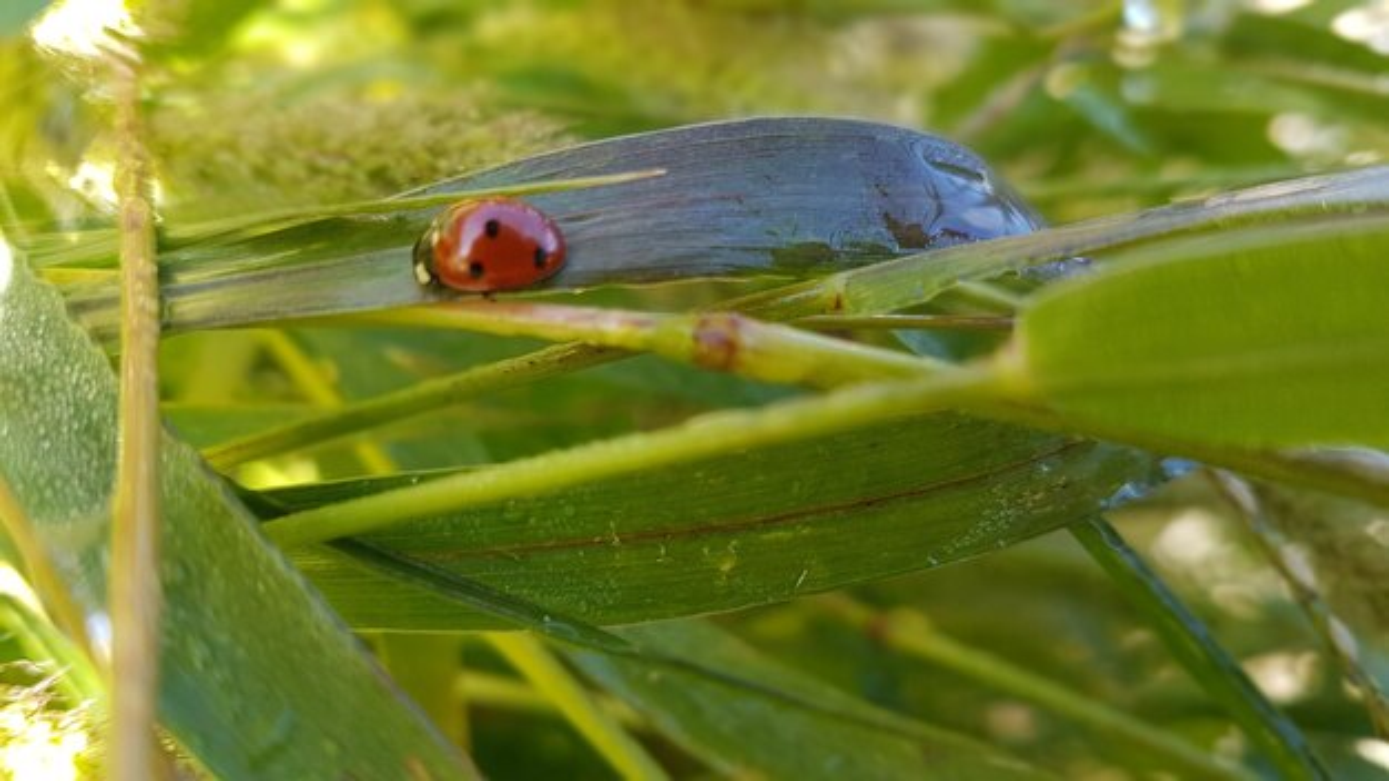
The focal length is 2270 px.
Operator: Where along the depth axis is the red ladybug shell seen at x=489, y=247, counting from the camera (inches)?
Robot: 4.0 inches
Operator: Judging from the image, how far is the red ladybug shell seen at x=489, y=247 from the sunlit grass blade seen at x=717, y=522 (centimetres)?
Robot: 1.8 centimetres
